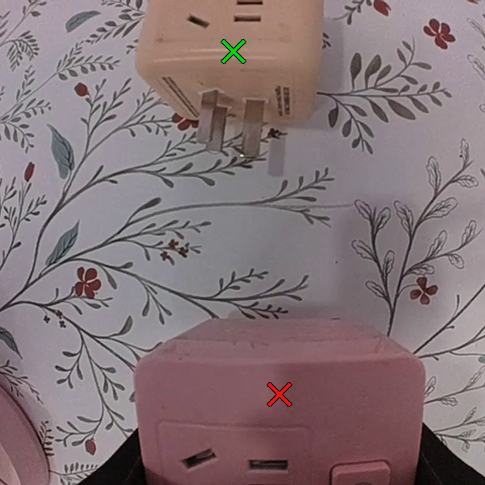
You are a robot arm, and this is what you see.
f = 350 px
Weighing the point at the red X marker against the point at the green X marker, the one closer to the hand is the point at the red X marker.
